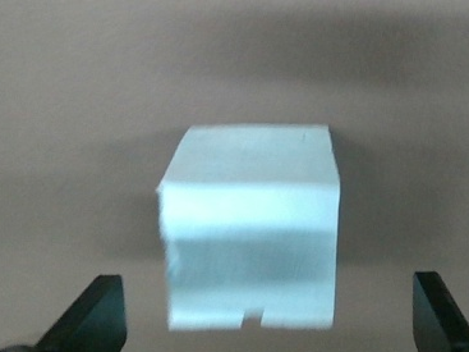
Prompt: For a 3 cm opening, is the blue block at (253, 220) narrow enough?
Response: no

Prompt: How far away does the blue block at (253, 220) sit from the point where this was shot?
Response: Maybe 15.9 cm.

